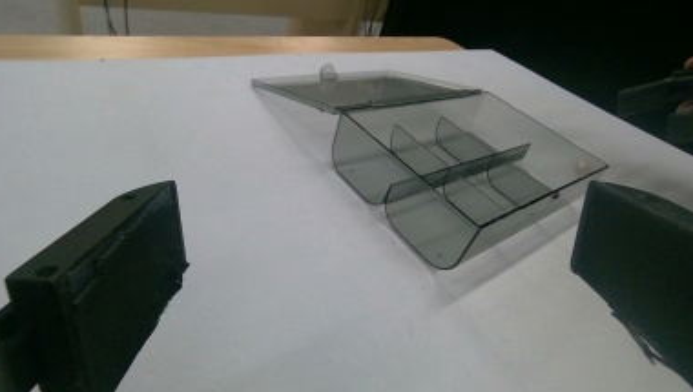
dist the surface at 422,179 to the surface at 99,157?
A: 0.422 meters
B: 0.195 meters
B
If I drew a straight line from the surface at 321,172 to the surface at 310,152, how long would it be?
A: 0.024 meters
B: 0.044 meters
A
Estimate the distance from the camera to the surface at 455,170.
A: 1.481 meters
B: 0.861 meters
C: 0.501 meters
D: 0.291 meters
D
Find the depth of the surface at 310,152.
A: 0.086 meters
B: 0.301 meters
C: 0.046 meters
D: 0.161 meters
B
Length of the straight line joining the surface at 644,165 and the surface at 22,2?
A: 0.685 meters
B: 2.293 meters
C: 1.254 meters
B
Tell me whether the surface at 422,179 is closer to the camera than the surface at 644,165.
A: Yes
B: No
A
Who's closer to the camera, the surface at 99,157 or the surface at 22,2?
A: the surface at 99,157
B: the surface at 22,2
A
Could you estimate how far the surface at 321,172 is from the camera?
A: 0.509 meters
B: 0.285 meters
B
